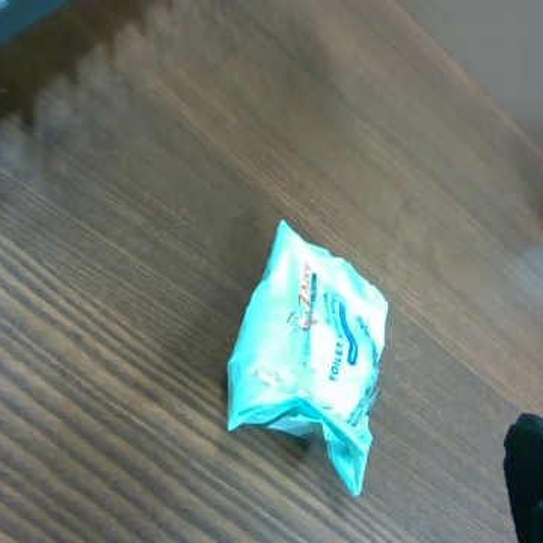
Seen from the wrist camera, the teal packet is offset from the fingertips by 0.9 inches right.
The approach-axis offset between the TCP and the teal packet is 4.0 inches.
